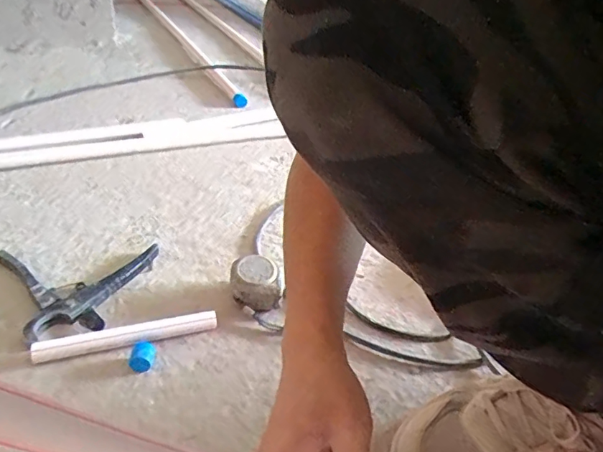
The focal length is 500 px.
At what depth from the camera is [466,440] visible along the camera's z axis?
422mm

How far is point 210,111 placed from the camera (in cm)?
110.6

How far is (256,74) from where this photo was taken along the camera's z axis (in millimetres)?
1298

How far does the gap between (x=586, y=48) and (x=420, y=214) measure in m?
0.104

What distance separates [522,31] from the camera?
0.206 metres

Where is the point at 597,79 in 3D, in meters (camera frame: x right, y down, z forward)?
(0.132, -0.065, 0.222)

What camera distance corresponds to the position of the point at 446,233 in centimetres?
26.4

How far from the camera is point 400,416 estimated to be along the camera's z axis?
0.495 m

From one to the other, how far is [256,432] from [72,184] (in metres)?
0.508

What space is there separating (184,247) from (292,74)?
0.482 metres

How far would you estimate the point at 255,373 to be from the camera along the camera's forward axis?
0.524 meters

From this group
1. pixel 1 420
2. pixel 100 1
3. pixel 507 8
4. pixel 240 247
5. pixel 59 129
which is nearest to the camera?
pixel 1 420

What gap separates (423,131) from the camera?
222mm

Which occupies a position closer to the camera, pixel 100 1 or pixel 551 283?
pixel 551 283

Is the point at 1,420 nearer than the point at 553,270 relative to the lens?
Yes

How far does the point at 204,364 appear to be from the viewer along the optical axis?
524 mm

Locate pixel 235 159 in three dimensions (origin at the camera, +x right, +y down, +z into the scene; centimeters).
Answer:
(-11.9, -12.1, 90.8)

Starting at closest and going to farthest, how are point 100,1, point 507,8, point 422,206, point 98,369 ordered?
point 507,8 < point 422,206 < point 98,369 < point 100,1

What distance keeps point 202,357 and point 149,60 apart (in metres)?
1.126

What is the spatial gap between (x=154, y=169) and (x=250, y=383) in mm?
463

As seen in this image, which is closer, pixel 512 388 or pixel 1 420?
pixel 1 420

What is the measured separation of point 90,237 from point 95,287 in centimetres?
11.8

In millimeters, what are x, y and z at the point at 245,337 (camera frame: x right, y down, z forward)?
(-63, 125, 561)
